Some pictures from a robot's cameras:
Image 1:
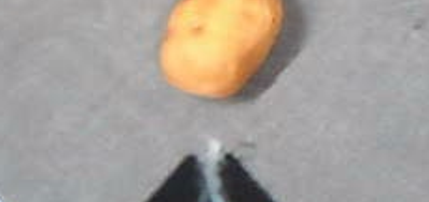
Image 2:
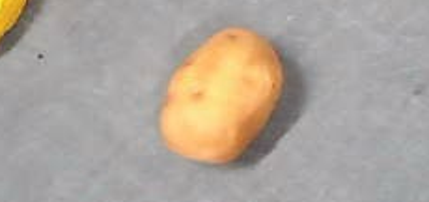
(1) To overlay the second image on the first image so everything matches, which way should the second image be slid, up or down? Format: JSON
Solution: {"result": "up"}
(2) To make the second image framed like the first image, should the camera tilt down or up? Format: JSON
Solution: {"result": "down"}
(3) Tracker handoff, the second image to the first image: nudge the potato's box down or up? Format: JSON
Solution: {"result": "up"}
